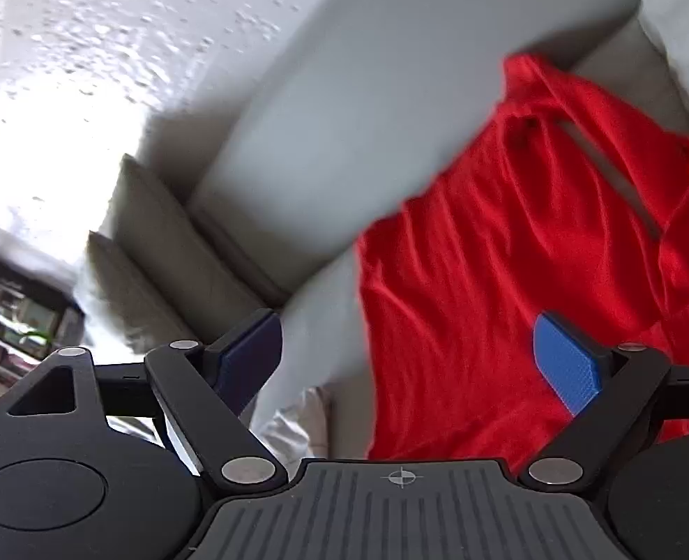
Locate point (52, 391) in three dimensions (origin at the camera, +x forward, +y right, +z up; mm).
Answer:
(81, -52, -21)

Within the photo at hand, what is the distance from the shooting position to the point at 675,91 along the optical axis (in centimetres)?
35.8

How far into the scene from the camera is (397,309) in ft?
2.033

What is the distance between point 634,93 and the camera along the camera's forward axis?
0.391 m

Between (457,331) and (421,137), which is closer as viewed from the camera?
(457,331)

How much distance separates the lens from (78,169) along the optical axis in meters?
1.191

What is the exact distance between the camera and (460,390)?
0.462m

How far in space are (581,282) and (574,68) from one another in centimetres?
26.4

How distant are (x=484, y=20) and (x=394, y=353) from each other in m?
0.399

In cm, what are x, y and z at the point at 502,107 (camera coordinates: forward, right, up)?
(52.7, 17.1, 18.8)

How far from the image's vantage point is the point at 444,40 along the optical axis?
0.569 m

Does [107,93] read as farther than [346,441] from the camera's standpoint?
Yes

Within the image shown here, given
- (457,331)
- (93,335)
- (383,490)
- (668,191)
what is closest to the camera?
(383,490)

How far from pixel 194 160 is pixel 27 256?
117.0 centimetres

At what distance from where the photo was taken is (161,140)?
103.9 cm

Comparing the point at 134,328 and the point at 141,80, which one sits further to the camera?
the point at 134,328

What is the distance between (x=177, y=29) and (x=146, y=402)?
867 millimetres

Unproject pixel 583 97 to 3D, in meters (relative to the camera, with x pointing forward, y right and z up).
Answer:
(0.421, 0.218, 0.165)

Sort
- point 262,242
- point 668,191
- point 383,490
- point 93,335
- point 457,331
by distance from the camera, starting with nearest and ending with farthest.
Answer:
point 383,490
point 668,191
point 457,331
point 262,242
point 93,335

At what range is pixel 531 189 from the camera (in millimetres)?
463

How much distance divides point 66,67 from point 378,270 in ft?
2.541

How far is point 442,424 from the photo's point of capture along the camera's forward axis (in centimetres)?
46.0

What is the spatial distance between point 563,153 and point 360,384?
0.361 m
